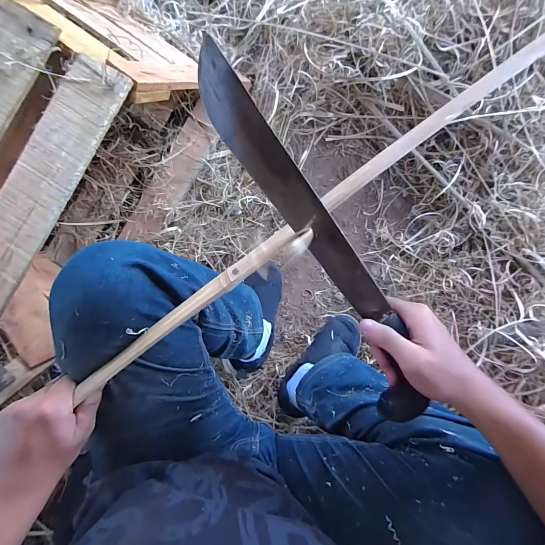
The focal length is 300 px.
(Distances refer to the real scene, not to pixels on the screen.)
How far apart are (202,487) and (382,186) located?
69.7cm

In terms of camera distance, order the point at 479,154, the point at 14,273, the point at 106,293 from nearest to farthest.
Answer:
1. the point at 106,293
2. the point at 14,273
3. the point at 479,154

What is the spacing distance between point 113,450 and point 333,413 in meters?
0.33

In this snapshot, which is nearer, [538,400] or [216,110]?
[216,110]

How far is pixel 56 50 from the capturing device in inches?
14.70

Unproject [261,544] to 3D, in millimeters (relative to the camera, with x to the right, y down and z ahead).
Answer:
(-9, 231, 256)

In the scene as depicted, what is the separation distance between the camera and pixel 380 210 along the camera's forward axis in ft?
2.43

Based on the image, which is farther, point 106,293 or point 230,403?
point 230,403

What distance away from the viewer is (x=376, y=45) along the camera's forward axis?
1.960 ft

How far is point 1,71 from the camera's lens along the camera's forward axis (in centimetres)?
37.7

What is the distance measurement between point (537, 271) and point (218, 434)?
2.131ft

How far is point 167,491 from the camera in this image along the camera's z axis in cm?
30.6

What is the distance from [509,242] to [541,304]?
0.432 ft

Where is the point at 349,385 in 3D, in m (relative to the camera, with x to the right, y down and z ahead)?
(0.137, 0.200, 0.537)

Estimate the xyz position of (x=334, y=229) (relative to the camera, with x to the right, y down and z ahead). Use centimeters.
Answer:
(5.4, -3.7, 26.4)

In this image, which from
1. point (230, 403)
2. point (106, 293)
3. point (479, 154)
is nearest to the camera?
point (106, 293)

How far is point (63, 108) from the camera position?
0.37 m

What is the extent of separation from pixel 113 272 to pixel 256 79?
0.57 metres

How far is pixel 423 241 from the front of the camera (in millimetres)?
685

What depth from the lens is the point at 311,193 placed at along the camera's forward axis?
0.26m

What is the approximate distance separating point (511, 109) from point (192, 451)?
2.733ft

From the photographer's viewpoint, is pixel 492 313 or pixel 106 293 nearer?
pixel 106 293

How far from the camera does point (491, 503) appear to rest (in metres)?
0.30
